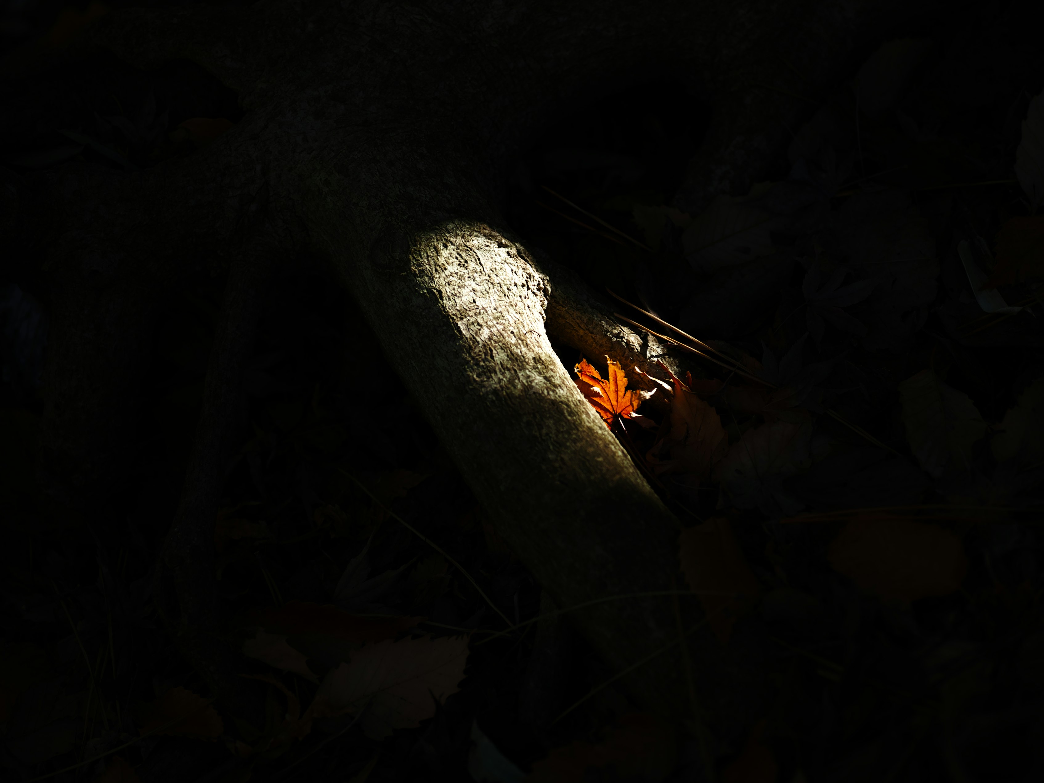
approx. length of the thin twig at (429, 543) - 125mm.
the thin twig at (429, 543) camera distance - 442mm.
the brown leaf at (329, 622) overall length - 88mm.
